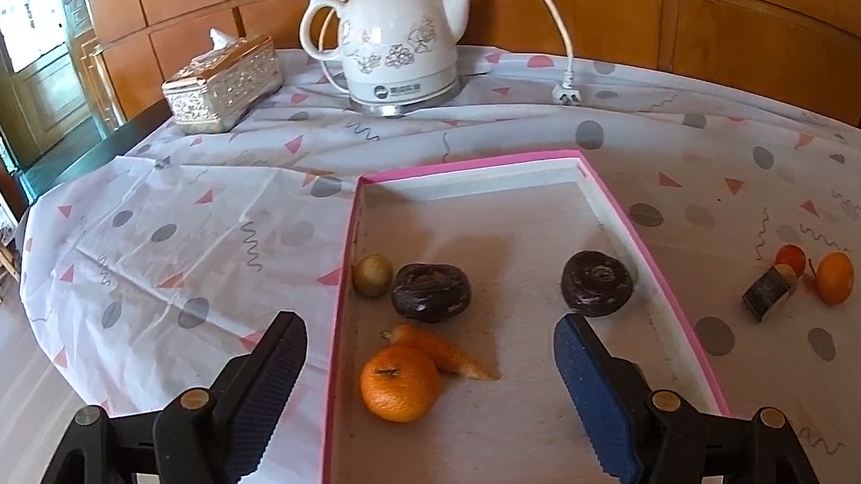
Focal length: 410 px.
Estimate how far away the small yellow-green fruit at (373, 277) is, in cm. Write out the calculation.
Physical size ≈ 2.8 cm
Endpoints: (373, 253), (373, 298)
Size in the image = 298 - 253 = 45 px
Depth = focal length * physical size / size in the image = 410 * 2.8 / 45 = 25.5 cm
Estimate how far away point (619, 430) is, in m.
0.07
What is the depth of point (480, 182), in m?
0.33
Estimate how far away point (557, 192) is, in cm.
32.1
